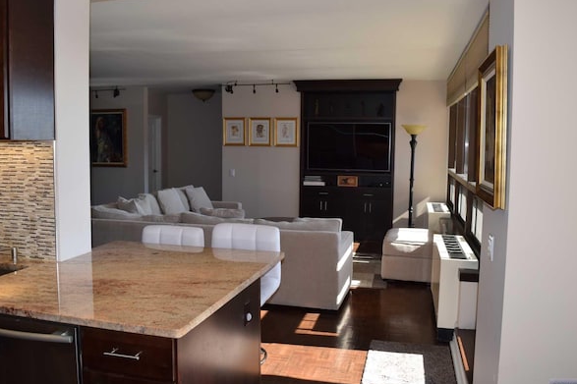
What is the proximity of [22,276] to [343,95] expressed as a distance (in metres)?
6.55

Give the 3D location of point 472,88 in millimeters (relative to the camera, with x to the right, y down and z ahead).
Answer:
(1563, -878, 4434)

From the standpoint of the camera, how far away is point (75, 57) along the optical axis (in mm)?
2689

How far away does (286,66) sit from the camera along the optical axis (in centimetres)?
672

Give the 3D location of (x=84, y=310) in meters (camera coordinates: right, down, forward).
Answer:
(-0.73, 0.43, 1.85)

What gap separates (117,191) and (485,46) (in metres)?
7.48

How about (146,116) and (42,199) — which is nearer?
(42,199)

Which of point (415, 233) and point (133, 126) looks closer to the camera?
point (415, 233)

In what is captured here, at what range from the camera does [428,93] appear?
7.96 m

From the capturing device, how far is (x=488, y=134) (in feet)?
8.43

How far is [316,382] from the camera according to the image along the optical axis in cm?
330

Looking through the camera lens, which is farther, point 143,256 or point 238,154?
point 238,154

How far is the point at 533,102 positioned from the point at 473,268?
204cm

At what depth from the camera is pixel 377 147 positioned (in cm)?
820

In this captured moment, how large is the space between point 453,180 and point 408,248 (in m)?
1.95

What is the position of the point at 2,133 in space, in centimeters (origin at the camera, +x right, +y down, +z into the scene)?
(-128, -26, 231)

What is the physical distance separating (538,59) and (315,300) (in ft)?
10.5

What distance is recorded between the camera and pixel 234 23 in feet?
14.4

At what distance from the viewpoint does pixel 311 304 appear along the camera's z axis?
4.73 m

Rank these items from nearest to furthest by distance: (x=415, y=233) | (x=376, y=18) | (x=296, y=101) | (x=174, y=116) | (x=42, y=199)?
1. (x=42, y=199)
2. (x=376, y=18)
3. (x=415, y=233)
4. (x=296, y=101)
5. (x=174, y=116)

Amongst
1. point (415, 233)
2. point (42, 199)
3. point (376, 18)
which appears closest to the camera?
point (42, 199)

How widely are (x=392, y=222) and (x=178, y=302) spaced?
21.6ft

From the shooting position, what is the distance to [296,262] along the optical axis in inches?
185
